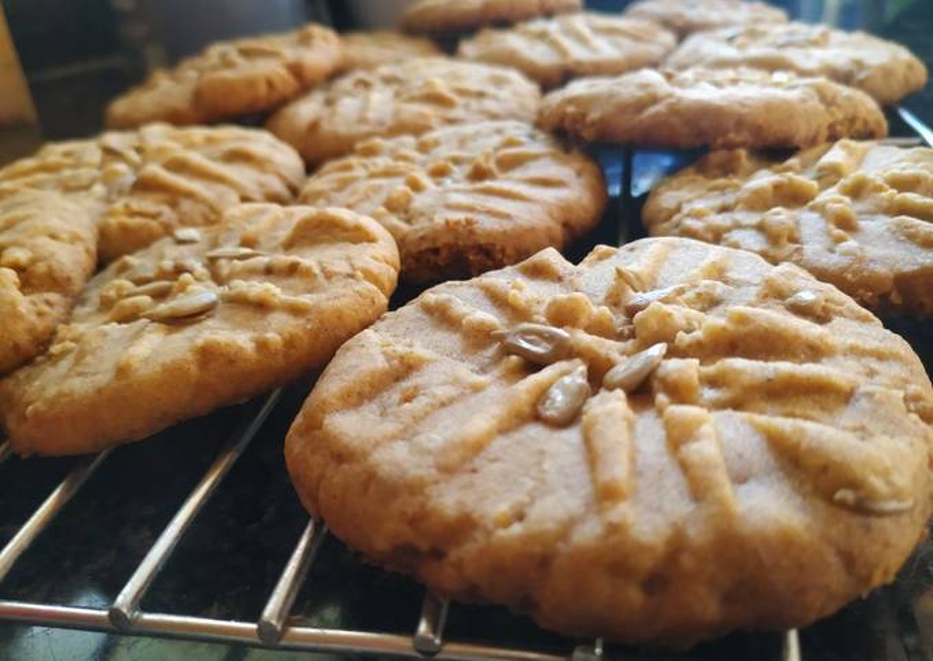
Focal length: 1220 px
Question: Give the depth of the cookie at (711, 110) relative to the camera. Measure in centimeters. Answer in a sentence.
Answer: The distance from the camera to the cookie at (711, 110) is 20.3 centimeters.

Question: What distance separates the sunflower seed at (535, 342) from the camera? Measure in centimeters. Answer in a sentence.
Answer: In this image, the depth of the sunflower seed at (535, 342) is roughly 15.8 centimeters.

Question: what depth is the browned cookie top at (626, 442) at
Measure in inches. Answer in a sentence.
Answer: Along the camera's viewing axis, the browned cookie top at (626, 442) is 5.5 inches out.

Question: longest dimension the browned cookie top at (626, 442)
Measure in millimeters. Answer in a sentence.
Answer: The length of the browned cookie top at (626, 442) is about 74 millimeters.

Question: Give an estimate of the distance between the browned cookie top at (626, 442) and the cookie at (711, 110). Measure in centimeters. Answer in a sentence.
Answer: A string stretched from the browned cookie top at (626, 442) to the cookie at (711, 110) would measure 8.3 centimeters.

